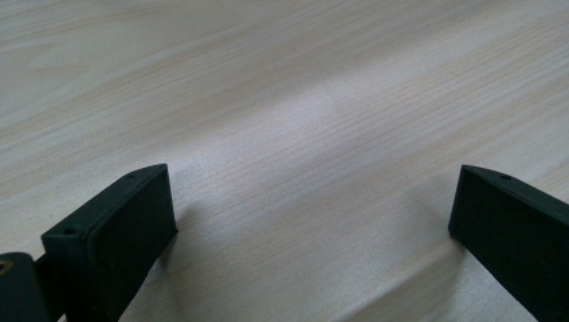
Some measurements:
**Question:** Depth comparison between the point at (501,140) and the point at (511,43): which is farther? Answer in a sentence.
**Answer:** Of the pair the point at (501,140) and the point at (511,43), the one farther out is the point at (511,43).

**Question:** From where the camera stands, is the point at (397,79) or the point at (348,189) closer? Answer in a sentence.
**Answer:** Of the point at (397,79) and the point at (348,189), the shallower in depth is the point at (348,189).

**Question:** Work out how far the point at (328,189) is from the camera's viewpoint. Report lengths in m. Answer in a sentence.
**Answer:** From the viewpoint of this photo, the point at (328,189) is 0.106 metres away.

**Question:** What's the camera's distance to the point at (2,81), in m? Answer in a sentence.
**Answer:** The photo places the point at (2,81) at a depth of 0.128 metres.

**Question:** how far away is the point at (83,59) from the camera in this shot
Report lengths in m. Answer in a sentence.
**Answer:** The point at (83,59) has a depth from the camera of 0.134 metres.

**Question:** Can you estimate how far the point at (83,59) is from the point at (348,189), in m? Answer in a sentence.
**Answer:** Measured point to point, the point at (348,189) and the point at (83,59) are 0.132 metres apart.

